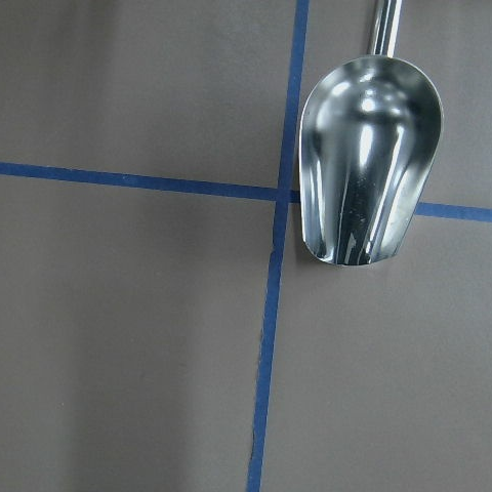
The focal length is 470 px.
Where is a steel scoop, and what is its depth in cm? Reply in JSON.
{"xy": [369, 169], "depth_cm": 34.0}
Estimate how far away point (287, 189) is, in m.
0.373
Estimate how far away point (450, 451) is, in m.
0.353
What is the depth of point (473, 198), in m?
0.365
